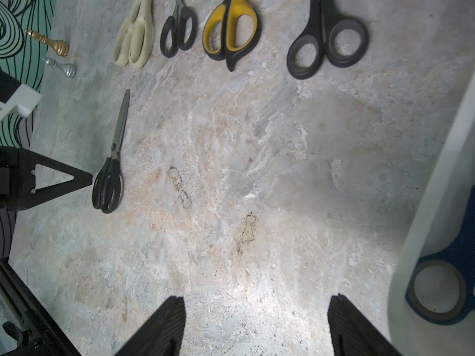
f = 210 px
Aligning the fingers with the yellow-handled scissors near 229,14, as seen in the wrist camera, takes a vertical move of 14 cm up.
With respect to the gripper tips, the lateral displacement of the black-handled scissors near 336,22 is 7 cm to the right.
The lateral correction needed for the yellow-handled scissors near 229,14 is to the left.
